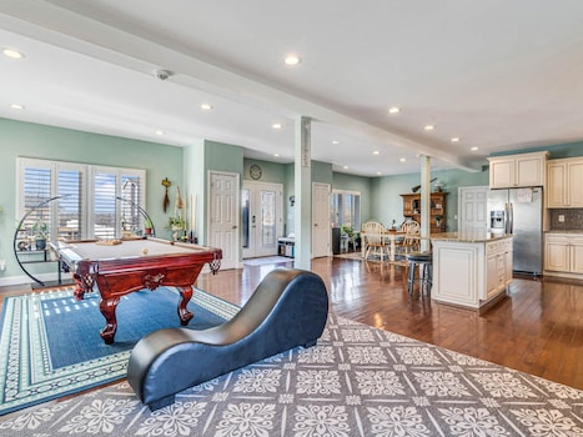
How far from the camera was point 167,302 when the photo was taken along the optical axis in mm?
4378

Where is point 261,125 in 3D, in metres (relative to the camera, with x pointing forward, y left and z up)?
(5.48, 0.51, 1.59)

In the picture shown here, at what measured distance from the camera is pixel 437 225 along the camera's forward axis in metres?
10.1

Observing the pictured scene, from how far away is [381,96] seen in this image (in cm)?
404

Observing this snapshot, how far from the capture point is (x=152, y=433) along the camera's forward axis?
1.83 meters

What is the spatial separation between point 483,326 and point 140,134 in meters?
6.25

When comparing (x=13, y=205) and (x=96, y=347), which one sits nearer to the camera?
(x=96, y=347)

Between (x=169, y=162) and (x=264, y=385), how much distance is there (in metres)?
5.89

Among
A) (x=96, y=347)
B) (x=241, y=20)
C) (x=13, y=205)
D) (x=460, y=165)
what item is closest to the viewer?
(x=241, y=20)

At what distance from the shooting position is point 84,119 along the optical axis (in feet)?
17.1

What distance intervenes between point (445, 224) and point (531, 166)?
144 inches

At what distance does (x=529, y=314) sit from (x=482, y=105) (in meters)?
2.73

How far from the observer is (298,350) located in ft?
9.54

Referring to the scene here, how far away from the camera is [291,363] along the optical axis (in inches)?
105

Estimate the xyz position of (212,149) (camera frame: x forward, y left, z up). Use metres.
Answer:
(6.74, 1.65, 1.46)

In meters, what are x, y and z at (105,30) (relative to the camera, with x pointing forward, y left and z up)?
(2.44, 1.43, 1.44)

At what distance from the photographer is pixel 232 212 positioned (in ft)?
23.6

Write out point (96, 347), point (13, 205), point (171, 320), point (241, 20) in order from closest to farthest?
point (241, 20), point (96, 347), point (171, 320), point (13, 205)

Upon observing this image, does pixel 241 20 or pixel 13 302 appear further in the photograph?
pixel 13 302

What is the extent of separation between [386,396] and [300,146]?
2.98 meters

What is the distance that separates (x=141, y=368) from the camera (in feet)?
6.59

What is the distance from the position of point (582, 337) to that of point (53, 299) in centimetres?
625

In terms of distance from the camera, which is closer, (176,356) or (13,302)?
(176,356)
